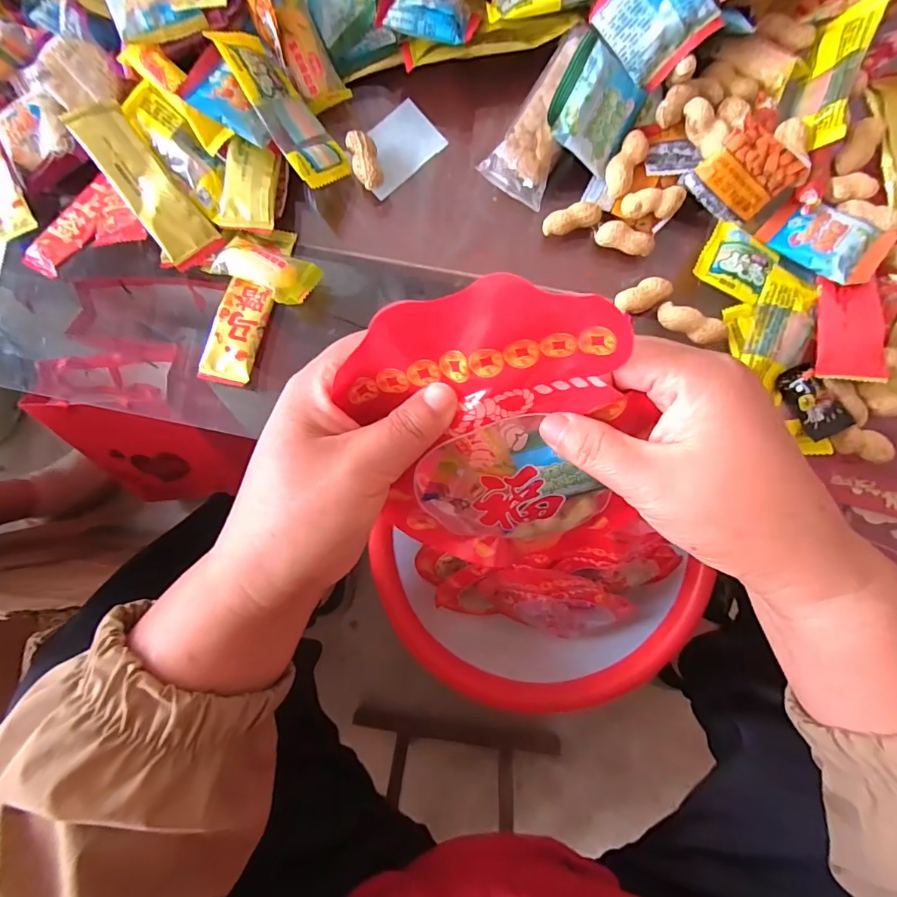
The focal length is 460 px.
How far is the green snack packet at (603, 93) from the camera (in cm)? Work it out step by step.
Edges: (589, 29), (601, 177)
Real span ≈ 8.5 cm
Span in pixels = sqrt((601 - 589)^2 + (177 - 29)^2) = 148 px
Distance = focal length * real span / span in pixels = 460 * 8.5 / 148 = 26.4 cm
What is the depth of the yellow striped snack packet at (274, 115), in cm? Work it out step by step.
Edges: (224, 32), (335, 182)
Real span ≈ 11.2 cm
Span in pixels = sqrt((335 - 224)^2 + (182 - 32)^2) = 187 px
Distance = focal length * real span / span in pixels = 460 * 11.2 / 187 = 27.6 cm
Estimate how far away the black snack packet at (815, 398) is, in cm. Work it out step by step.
Edges: (791, 368), (835, 435)
Real span ≈ 4.6 cm
Span in pixels = sqrt((835 - 791)^2 + (435 - 368)^2) = 80 px
Distance = focal length * real span / span in pixels = 460 * 4.6 / 80 = 26.4 cm
